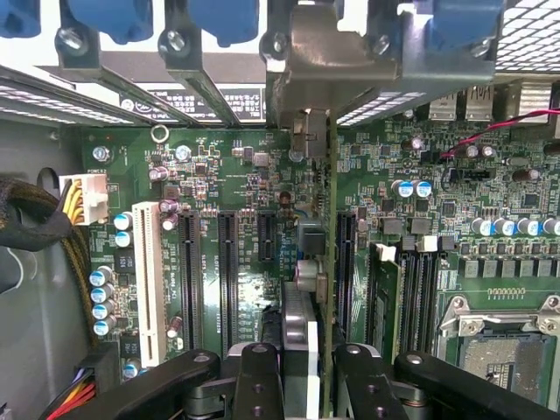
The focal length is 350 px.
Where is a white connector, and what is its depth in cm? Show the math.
Location: (80, 197)
Opposite edges: (83, 174), (85, 225)
Size in pixels = sqrt((85 - 83)^2 + (225 - 174)^2) = 51 px
Real size: about 2.3 cm
Depth = focal length * real size / size in pixels = 350 * 2.3 / 51 = 15.8 cm
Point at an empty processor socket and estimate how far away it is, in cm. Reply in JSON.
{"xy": [504, 346], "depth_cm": 19.5}
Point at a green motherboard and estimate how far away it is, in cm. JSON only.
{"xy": [245, 175], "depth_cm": 17.9}
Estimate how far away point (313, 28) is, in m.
0.066
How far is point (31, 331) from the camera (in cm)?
14.8
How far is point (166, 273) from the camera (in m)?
0.183
